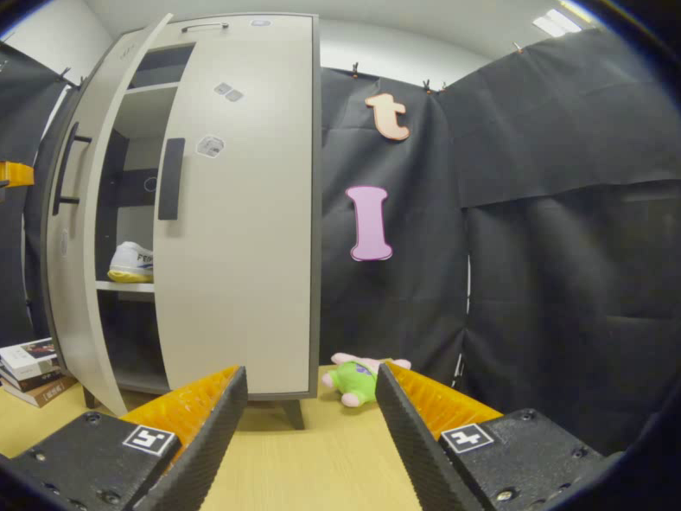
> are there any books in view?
yes, there's a small stack of books on the left.
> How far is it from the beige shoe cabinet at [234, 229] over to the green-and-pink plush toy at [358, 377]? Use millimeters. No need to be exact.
469mm
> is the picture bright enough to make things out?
yes, the scene is well lit and most things are easy to make out.
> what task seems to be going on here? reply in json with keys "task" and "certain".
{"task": "opening or closing a cabinet door, or handling a shoe inside it", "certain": false}
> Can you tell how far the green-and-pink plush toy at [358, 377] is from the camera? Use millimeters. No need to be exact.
592mm
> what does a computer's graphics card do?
it handles the work of drawing images and video for the screen.
